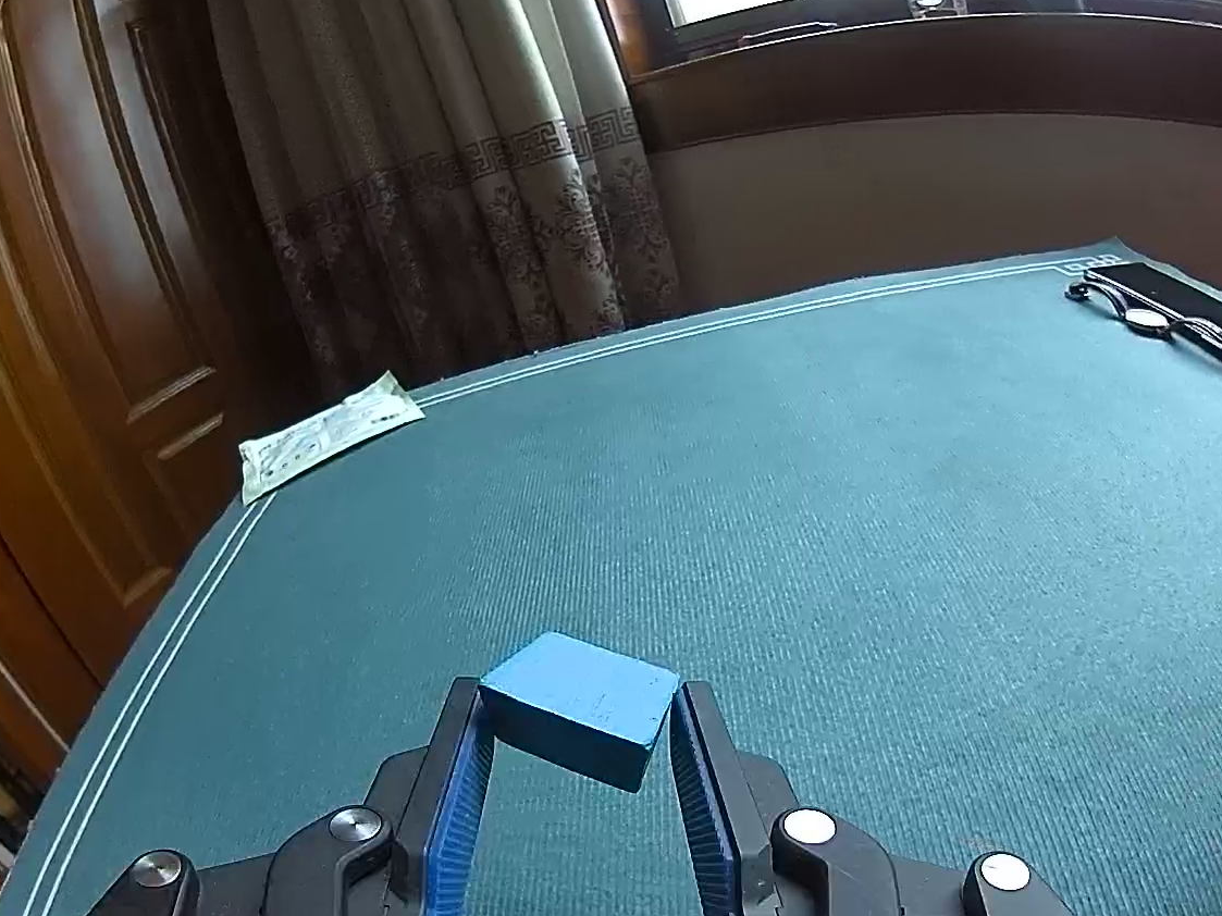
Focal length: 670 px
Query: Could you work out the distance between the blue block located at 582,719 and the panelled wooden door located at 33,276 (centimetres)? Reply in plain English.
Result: Roughly 112.8 cm.
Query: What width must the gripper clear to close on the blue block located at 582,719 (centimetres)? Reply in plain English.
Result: About 3.0 cm.
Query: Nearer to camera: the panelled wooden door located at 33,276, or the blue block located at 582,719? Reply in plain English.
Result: The blue block is closer to the camera.
